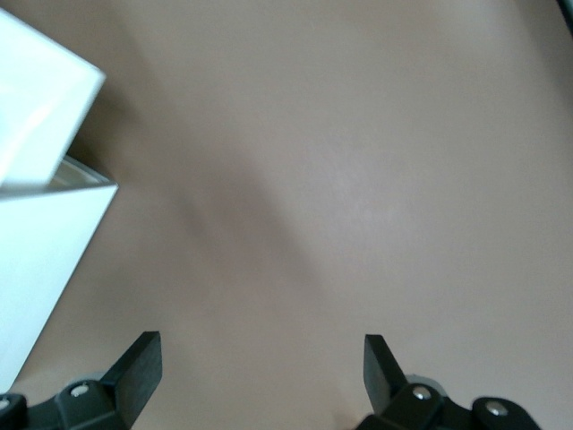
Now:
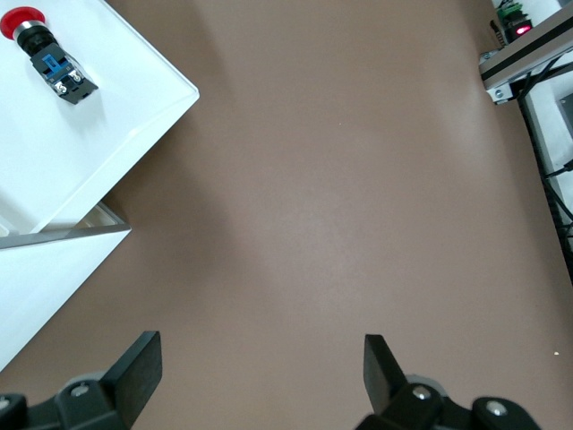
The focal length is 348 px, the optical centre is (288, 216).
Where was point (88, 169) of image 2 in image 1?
[32, 116]
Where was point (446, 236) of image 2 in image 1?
[459, 129]
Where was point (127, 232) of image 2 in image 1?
[114, 190]
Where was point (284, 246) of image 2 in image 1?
[277, 175]
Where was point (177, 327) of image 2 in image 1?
[185, 278]
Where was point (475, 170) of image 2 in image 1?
[484, 42]
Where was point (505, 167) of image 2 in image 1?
[522, 29]
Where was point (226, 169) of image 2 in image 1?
[200, 104]
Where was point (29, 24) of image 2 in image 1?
out of view
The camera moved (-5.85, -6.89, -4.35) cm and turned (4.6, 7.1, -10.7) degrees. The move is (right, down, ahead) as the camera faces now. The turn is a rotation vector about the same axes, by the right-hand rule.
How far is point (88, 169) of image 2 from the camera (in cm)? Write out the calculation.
In image 1: (32, 116)
Lens distortion: small
Corrected for the turn = (32, 116) rotated by (-4.6, -7.1, 10.7) degrees = (-10, 84)
Shift in x = -10 - 88 = -98 px
Pixels from centre = -10 - 288 = -298 px
Depth = (focal length * move right - pixels from centre * move ahead) / shift = (348 * (-5.85) - (-298) * (-4.35)) / (-98) = (-2035.8 - 1296.3) / (-98) = -3332.1 / (-98) = 34.0 cm
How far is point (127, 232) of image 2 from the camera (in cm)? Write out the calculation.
In image 1: (114, 190)
Lens distortion: small
Corrected for the turn = (114, 190) rotated by (-4.6, -7.1, 10.7) degrees = (64, 179)
Shift in x = 64 - 127 = -63 px
Pixels from centre = 64 - 288 = -224 px
Depth = (focal length * move right - pixels from centre * move ahead) / shift = (348 * (-5.85) - (-224) * (-4.35)) / (-63) = (-2035.8 - 974.4) / (-63) = -3010.2 / (-63) = 47.8 cm
